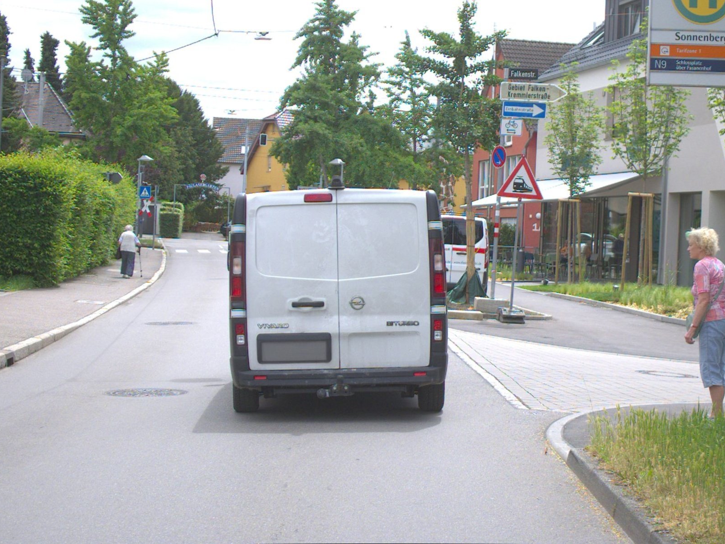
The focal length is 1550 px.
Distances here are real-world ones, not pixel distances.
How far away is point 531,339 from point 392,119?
5240 centimetres

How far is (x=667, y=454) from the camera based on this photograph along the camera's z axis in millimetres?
9235

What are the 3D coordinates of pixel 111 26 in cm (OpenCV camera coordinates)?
(-1222, -1186, 7561)

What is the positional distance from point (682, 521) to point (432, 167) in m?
69.3

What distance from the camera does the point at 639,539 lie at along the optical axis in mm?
7982

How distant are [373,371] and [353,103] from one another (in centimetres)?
5742

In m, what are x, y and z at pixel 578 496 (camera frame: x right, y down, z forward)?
(1.31, 1.35, 9.43)

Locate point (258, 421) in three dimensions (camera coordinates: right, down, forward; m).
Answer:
(-0.89, 1.27, 13.25)

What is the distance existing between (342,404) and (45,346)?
918 centimetres

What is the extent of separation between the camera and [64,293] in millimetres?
31799

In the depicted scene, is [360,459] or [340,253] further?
[340,253]

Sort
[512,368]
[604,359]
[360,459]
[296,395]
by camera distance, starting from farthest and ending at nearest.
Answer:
[604,359] → [512,368] → [296,395] → [360,459]

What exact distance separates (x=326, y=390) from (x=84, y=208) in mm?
22808

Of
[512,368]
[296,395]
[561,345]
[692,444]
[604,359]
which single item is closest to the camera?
[692,444]

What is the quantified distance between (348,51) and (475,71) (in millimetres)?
46348

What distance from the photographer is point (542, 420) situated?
13.5 m

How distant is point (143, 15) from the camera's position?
75556 millimetres

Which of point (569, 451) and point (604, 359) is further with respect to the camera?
point (604, 359)

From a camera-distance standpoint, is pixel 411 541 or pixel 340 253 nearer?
pixel 411 541

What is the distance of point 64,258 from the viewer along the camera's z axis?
109 ft

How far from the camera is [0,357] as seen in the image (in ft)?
59.6

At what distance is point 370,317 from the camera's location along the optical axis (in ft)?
41.0

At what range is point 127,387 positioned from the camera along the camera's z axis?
16444mm
